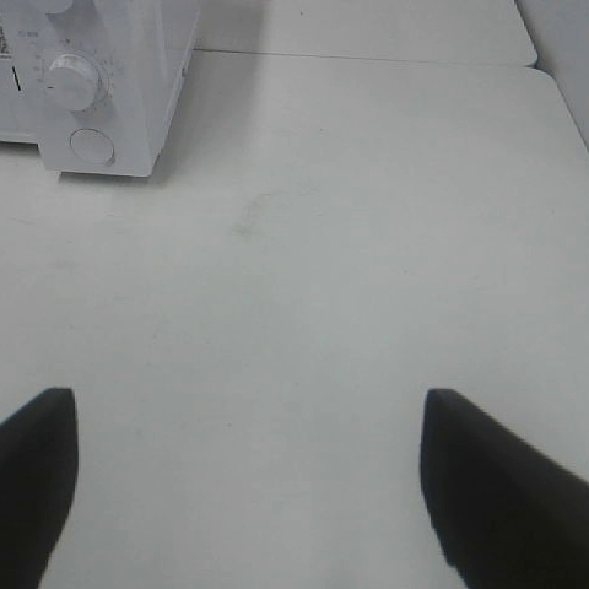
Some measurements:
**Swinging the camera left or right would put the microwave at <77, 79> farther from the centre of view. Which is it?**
right

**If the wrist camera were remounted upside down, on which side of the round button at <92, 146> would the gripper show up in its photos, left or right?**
left

